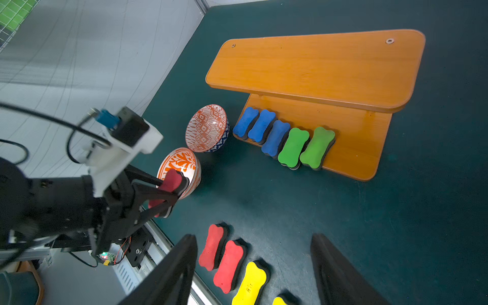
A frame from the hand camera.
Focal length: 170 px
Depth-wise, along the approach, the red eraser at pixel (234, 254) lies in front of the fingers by 13.3 cm.
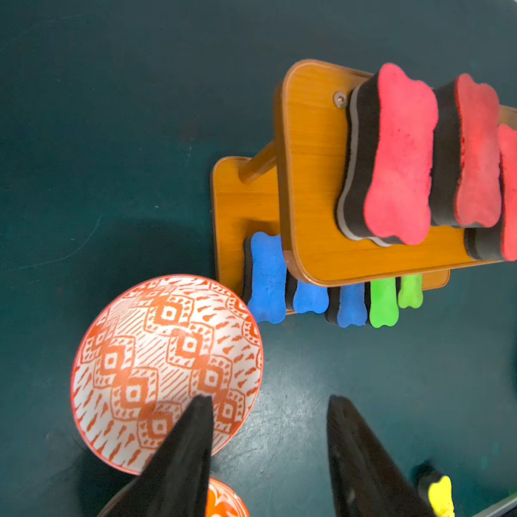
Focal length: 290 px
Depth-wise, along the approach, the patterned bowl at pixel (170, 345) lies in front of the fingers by 10.5 cm.
